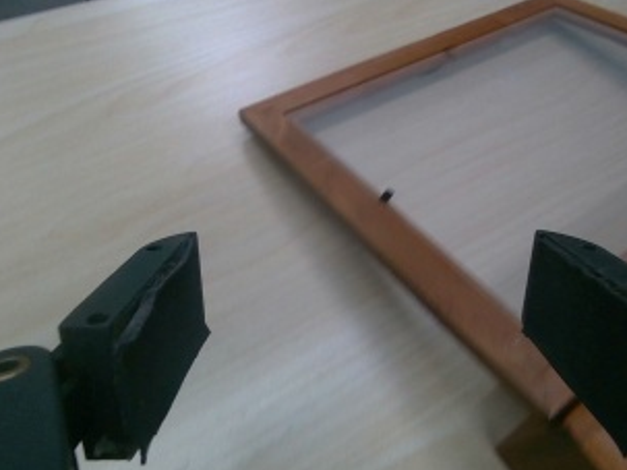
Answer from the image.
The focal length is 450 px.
* **the spot at column 346, row 382 depth (from camera):** 0.180 m
* **the spot at column 330, row 168 depth (from camera):** 0.208 m
* **the spot at column 255, row 353 depth (from camera):** 0.185 m
* **the spot at column 147, row 396 depth (from camera):** 0.071 m
* **the spot at column 586, row 63 depth (from camera):** 0.304 m
